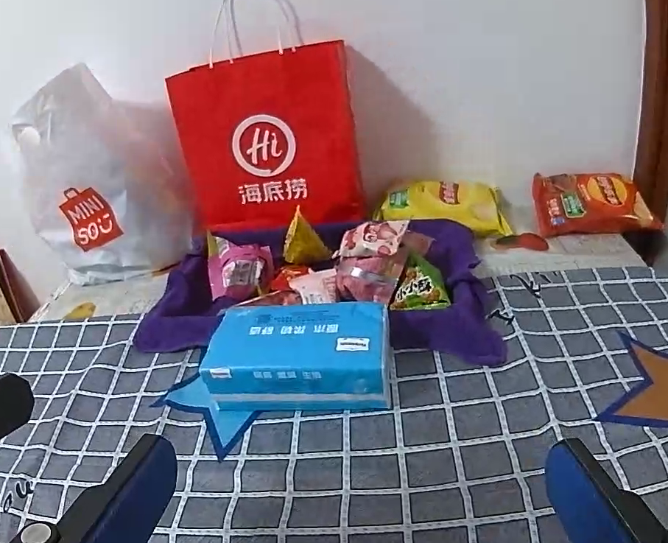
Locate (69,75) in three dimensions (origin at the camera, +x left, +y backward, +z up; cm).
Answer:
(34.9, -48.7, 26.4)

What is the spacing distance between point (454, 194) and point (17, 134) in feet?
2.06

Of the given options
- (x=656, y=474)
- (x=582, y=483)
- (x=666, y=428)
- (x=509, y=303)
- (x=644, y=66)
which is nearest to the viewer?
(x=582, y=483)

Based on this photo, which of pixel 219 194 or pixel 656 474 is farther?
pixel 219 194

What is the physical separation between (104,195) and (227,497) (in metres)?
0.45

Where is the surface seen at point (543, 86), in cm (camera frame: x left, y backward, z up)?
(-30.4, -58.5, 28.1)

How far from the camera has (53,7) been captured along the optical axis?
1.773 feet

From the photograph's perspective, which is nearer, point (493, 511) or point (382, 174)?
point (493, 511)

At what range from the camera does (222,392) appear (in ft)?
1.24

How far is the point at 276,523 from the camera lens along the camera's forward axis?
28.0cm

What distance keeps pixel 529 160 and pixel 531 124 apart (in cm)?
5.9

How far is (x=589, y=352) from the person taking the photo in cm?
38.1

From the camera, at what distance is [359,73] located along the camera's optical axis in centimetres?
60.6

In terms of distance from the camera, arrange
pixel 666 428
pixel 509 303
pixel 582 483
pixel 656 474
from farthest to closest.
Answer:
pixel 509 303 → pixel 666 428 → pixel 656 474 → pixel 582 483

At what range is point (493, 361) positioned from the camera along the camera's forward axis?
393 millimetres

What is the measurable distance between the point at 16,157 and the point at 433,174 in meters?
0.63

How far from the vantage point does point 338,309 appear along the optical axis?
401 mm

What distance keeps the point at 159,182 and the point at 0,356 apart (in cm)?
33.9

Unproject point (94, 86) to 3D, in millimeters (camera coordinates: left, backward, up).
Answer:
(332, -531, 261)

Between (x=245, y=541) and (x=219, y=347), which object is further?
(x=219, y=347)

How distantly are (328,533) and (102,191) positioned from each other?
1.697 ft

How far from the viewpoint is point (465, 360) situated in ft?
1.33

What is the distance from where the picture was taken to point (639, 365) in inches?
13.99
